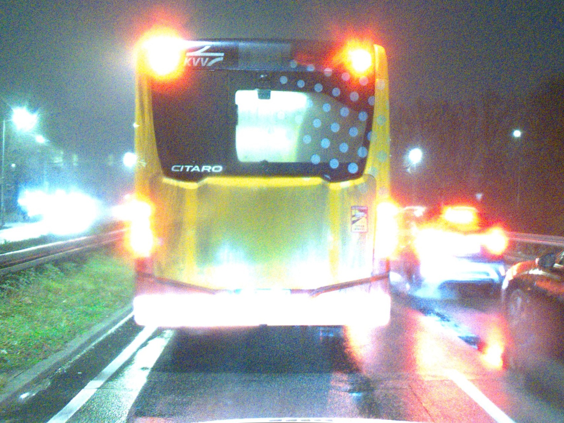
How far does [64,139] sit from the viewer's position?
6788 centimetres

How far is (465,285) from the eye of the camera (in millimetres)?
11356

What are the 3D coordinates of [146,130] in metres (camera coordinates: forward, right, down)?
(5.35, -1.28, -0.72)

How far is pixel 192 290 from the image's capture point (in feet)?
17.5

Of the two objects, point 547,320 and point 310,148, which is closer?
point 310,148

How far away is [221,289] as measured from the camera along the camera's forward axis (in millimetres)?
5363

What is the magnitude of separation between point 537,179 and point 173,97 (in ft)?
122

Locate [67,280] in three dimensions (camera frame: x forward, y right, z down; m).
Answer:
(9.69, -3.65, 1.11)

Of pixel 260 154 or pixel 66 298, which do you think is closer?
pixel 260 154

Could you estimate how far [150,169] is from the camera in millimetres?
5352

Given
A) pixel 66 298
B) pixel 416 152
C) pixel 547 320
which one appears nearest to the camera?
pixel 416 152

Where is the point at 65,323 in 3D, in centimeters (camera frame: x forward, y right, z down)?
(675, -256, 126)

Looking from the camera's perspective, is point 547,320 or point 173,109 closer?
point 173,109

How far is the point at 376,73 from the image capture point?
17.7ft

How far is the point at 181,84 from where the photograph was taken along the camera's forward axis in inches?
211

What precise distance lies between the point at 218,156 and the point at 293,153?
2.33 ft

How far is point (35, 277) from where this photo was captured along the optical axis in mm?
8866

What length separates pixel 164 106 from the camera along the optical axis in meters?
5.34

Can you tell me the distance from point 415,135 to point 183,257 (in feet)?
8.01

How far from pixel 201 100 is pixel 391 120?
1805mm

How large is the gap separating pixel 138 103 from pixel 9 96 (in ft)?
183

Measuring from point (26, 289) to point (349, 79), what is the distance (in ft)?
18.5

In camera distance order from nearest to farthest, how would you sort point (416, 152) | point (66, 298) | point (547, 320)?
point (416, 152) < point (547, 320) < point (66, 298)
